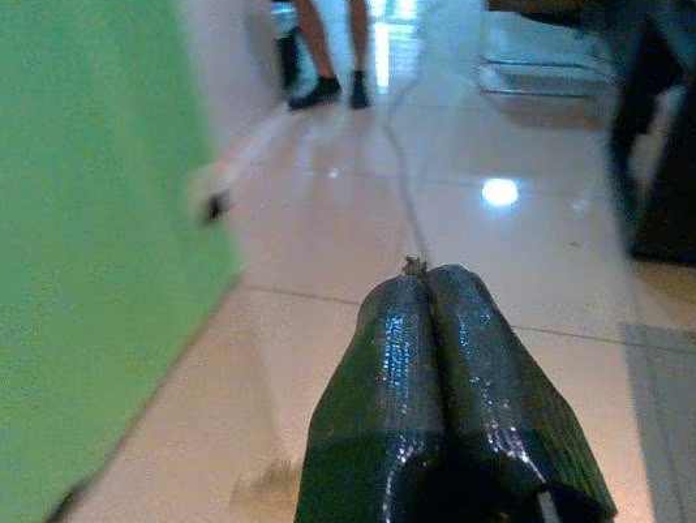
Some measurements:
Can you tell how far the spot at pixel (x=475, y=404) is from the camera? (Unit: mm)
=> 60 mm.
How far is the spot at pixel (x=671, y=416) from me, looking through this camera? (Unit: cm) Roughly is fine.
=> 85 cm.
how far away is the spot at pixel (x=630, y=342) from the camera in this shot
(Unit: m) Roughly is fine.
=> 0.95 m.
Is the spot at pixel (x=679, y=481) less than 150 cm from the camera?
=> Yes.
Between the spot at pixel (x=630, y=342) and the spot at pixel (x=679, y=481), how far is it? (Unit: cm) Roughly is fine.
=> 25 cm.
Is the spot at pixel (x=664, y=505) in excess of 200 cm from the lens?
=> No.
